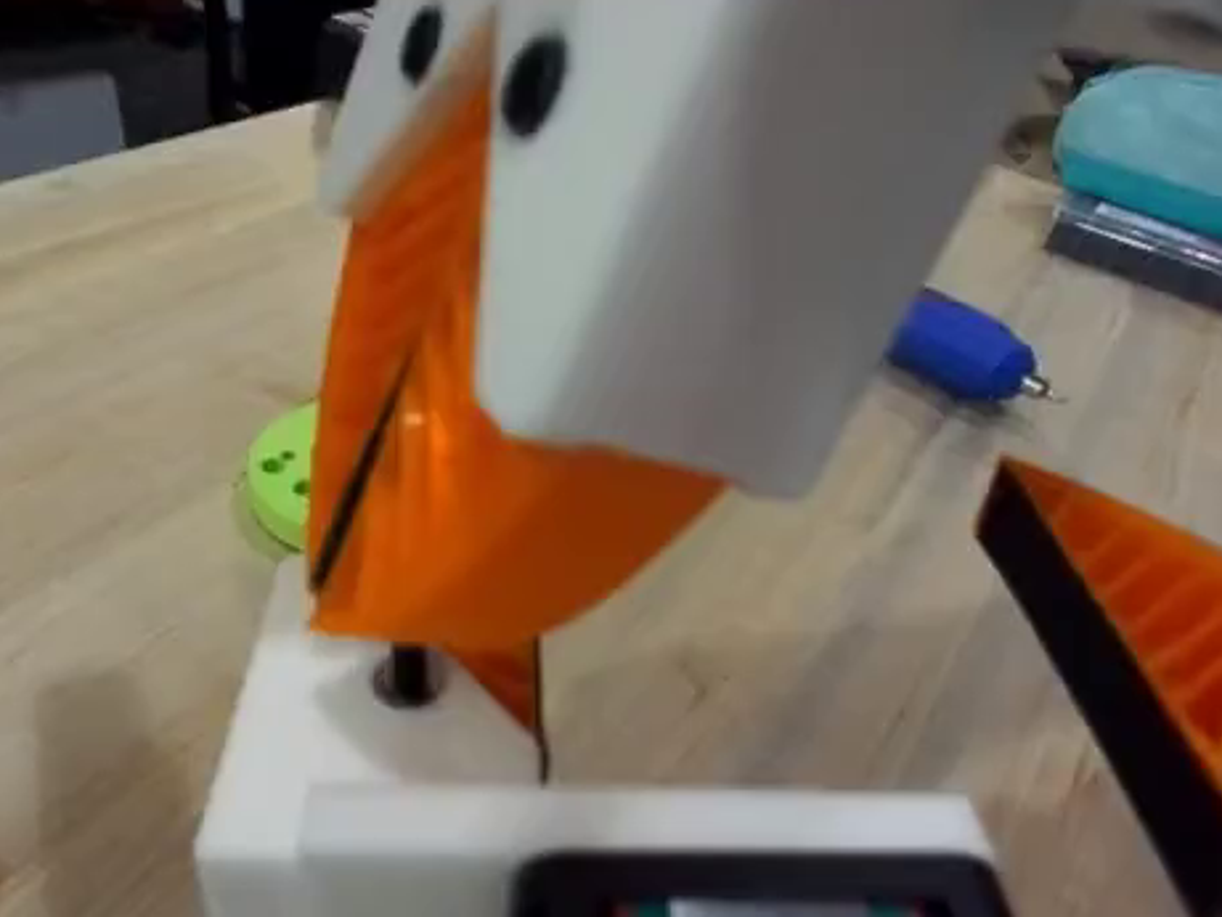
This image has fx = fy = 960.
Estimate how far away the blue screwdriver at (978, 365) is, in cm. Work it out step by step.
True size ~ 4.6 cm
Opposite edges: (962, 399), (1001, 320)
Apparent size = sqrt((1001 - 962)**2 + (399 - 320)**2) = 88 px
Distance from the camera = focal length * true size / apparent size = 960 * 4.6 / 88 = 50.2 cm
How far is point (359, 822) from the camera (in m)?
0.096
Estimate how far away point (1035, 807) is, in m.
0.337
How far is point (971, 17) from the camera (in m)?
0.087
